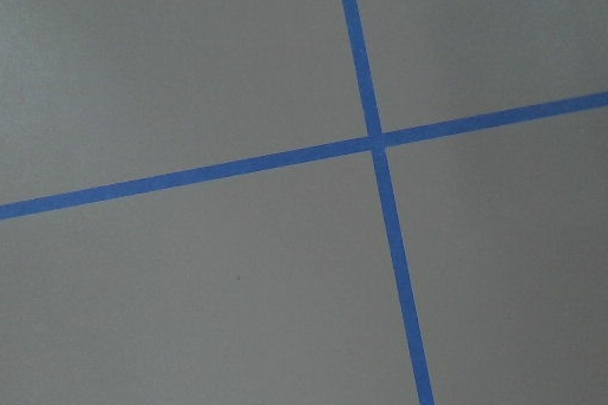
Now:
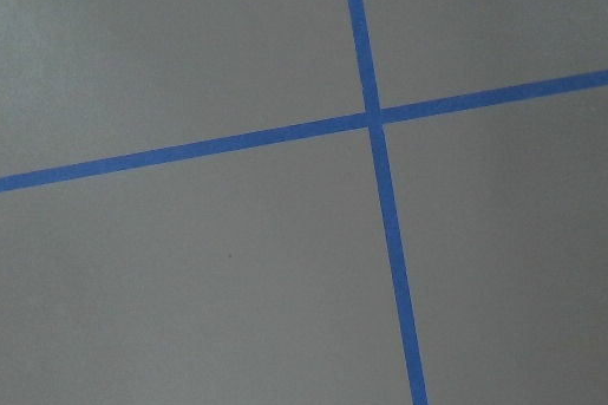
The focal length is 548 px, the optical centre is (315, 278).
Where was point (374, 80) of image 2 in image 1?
[375, 105]
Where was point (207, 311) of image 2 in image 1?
[217, 332]
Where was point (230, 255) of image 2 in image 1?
[239, 277]
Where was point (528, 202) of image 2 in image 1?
[524, 219]
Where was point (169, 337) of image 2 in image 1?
[179, 359]
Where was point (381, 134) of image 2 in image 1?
[384, 156]
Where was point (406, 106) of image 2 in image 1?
[406, 130]
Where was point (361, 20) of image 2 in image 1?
[361, 48]
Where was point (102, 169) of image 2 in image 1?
[108, 195]
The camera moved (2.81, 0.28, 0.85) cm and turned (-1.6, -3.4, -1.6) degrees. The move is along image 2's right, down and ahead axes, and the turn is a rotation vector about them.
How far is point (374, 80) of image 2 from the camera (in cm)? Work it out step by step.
Same point in image 1: (375, 105)
Lens distortion: small
Corrected for the turn = (375, 105) rotated by (1.6, 3.4, 1.6) degrees = (414, 89)
Parallax in x = 414 - 374 = 40 px
Pixels from centre = 414 - 315 = 99 px
Depth = (focal length × move right - pixels from centre × move ahead) / parallax = (548 × 2.81 - 99 × 0.85) / 40 = (1539.88 - 84.15) / 40 = 1455.73 / 40 = 36.4 cm
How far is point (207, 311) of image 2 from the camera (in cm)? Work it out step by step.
Same point in image 1: (217, 332)
Lens distortion: small
Corrected for the turn = (217, 332) rotated by (1.6, 3.4, 1.6) degrees = (249, 314)
Parallax in x = 249 - 207 = 42 px
Pixels from centre = 249 - 315 = -66 px
Depth = (focal length × move right - pixels from centre × move ahead) / parallax = (548 × 2.81 - (-66) × 0.85) / 42 = (1539.88 - (-56.1)) / 42 = 1595.98 / 42 = 38.0 cm
